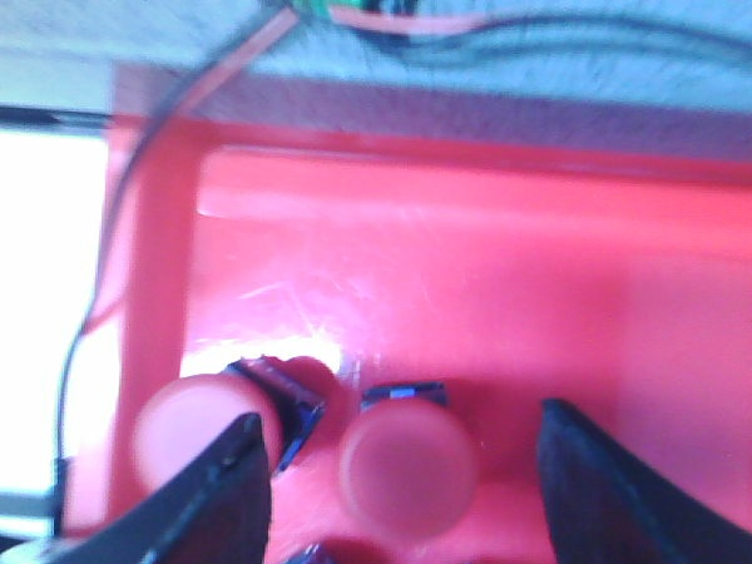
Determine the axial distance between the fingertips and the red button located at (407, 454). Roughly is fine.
0.04 m
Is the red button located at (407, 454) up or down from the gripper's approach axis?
down
